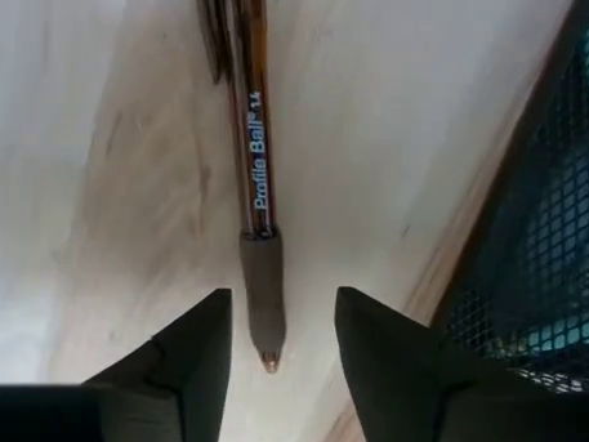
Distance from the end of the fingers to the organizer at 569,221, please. 8.5 centimetres
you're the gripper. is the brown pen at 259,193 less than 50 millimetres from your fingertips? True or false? true
